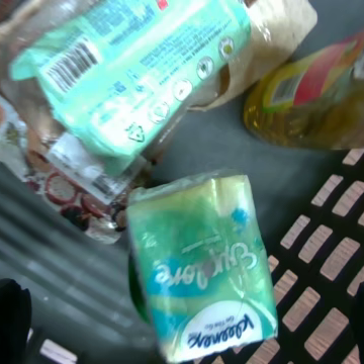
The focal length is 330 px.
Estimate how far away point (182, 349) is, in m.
0.137
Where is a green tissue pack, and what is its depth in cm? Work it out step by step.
Pixel: (199, 267)
Edges: (136, 278), (265, 253)
Size in the image = √((265 - 136)² + (278 - 253)²) = 131 px
Actual size ≈ 5.4 cm
Distance from the camera = focal length · actual size / size in the image = 330 · 5.4 / 131 = 13.6 cm
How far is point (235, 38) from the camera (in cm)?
19.6
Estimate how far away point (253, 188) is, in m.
0.250
